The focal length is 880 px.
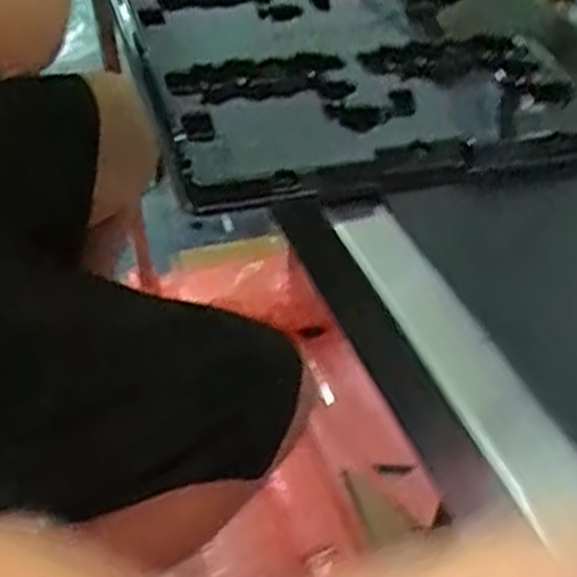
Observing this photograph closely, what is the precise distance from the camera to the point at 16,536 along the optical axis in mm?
211

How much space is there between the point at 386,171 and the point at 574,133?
9.8 centimetres

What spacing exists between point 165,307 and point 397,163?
0.354 meters

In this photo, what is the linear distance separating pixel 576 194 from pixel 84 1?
1.446 metres

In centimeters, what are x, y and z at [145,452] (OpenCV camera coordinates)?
(-11.0, 12.6, 67.8)

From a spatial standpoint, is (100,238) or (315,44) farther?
(100,238)

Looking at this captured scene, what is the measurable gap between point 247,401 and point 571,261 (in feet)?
1.065

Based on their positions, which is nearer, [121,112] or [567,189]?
[567,189]

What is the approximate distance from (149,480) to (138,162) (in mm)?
342

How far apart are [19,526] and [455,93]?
0.349 m

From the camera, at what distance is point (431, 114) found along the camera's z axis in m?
0.465

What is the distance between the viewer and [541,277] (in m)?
0.449

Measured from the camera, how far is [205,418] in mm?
678

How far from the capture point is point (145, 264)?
1525 millimetres

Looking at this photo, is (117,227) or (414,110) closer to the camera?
(414,110)

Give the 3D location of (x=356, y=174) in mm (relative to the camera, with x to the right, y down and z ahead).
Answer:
(30, -50, 390)

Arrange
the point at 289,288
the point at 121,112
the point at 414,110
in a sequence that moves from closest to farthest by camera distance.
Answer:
the point at 414,110
the point at 121,112
the point at 289,288

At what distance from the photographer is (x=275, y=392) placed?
2.360 ft

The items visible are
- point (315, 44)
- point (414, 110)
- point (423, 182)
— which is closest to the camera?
point (423, 182)

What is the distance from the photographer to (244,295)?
5.213 feet

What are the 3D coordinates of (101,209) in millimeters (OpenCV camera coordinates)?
(-195, -82, 936)

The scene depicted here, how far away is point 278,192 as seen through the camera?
38.6 centimetres

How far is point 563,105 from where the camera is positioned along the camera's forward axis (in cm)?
44.7
